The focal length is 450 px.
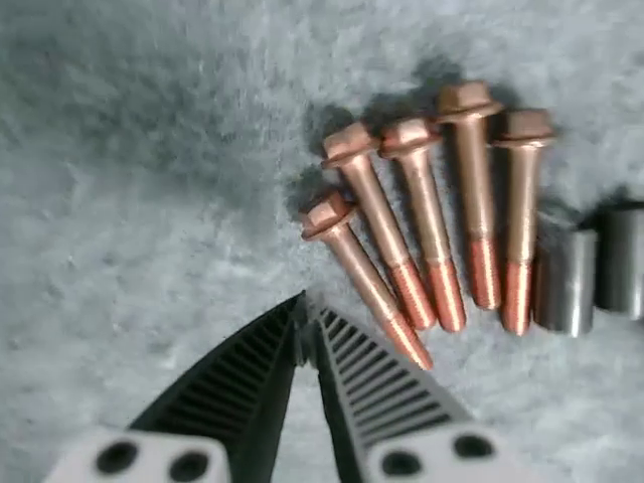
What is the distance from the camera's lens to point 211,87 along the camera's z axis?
14.6 centimetres

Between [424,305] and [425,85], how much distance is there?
0.238 ft

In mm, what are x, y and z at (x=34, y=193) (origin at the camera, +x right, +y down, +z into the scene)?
(-99, -16, 156)

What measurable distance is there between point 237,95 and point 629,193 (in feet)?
0.436

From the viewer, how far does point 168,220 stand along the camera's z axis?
15.7 cm

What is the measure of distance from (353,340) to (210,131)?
85 millimetres

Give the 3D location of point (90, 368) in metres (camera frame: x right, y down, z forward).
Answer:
(-0.088, 0.048, 0.172)

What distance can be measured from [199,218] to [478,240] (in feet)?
0.309

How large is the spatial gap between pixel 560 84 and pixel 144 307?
0.523 feet

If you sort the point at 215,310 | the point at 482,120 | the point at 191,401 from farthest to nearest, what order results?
the point at 215,310 > the point at 482,120 > the point at 191,401

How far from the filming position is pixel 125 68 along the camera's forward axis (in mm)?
145

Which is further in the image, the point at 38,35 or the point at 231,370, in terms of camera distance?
the point at 38,35

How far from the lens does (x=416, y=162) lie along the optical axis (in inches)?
5.50

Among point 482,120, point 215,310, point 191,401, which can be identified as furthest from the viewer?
point 215,310

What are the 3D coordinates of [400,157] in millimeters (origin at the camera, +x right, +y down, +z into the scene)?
(24, -26, 140)

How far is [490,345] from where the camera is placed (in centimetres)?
16.6

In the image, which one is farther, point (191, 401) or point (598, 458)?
point (598, 458)

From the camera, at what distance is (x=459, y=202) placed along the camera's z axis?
6.03 inches

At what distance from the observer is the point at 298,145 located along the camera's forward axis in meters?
0.150

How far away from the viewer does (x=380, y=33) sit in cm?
14.1

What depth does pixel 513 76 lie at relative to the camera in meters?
0.143

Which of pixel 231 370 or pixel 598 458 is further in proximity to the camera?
pixel 598 458

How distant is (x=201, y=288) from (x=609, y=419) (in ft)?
0.525
